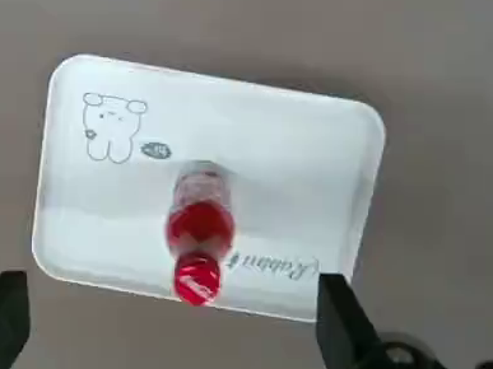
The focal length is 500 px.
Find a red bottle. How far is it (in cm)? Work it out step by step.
Position in the image: (201, 222)
Edge pixels: (167, 233), (233, 233)
Apparent span = 233 - 167 = 66 px
True span: about 4.6 cm
Distance = focal length * true span / apparent span = 500 * 4.6 / 66 = 34.8 cm
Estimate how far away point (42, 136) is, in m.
0.465
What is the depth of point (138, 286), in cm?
48.8
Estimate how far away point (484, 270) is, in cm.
47.8
